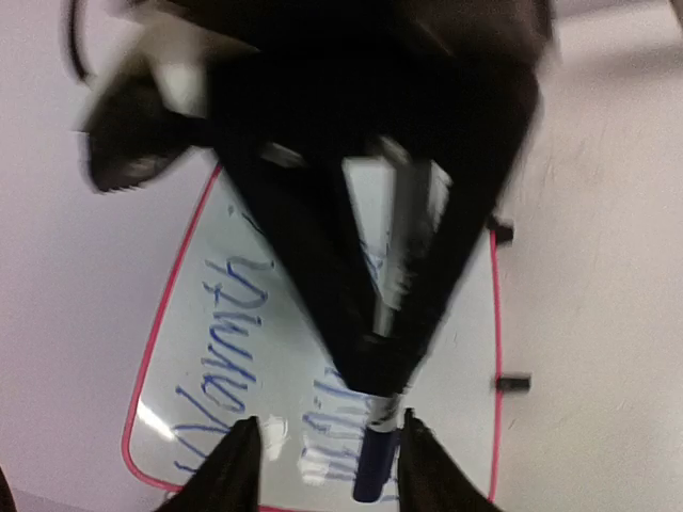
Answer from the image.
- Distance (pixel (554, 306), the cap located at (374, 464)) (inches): 10.5
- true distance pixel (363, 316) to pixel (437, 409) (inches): 8.4
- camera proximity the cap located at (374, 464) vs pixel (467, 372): cap located at (374, 464)
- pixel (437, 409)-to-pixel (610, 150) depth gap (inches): 2.0
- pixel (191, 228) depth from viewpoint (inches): 11.1
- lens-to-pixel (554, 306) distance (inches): 11.3
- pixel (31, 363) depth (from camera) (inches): 11.3
